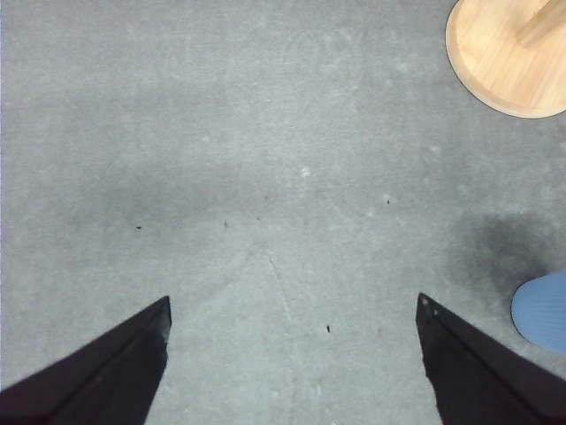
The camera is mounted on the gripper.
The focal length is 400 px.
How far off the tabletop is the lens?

351 millimeters

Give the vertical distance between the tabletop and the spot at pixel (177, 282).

0 millimeters

